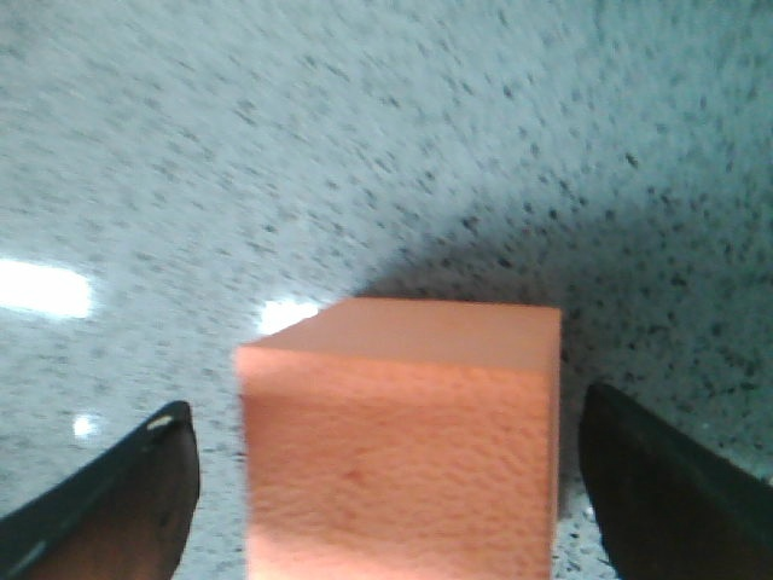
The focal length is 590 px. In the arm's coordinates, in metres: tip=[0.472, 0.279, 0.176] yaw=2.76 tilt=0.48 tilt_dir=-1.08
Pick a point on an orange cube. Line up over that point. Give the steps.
Orange cube: at (401, 417)
Going straight down, the gripper lands at: (394, 437)
Error right in the picture ≈ 0.007 m
Error up in the picture ≈ 0.009 m
Picture right, in the arm's axes = (cos(yaw), sin(yaw)) = (cos(2.76), sin(2.76)) = (-0.928, 0.372)
Picture up, in the arm's axes = (-sin(yaw), cos(yaw)) = (-0.372, -0.928)
Move = error right × picture right + error up × picture up = 0.007 × (-0.928, 0.372) + 0.009 × (-0.372, -0.928) = (-0.010, -0.006) m
New position = tip + move = (0.472, 0.279) + (-0.010, -0.006) = (0.462, 0.273) m
Distance to move = √((-0.010)² + (-0.006)²) = 0.012 m
Lined up to begin with (within 0.02 m)? 0.012 < 0.02, so yes
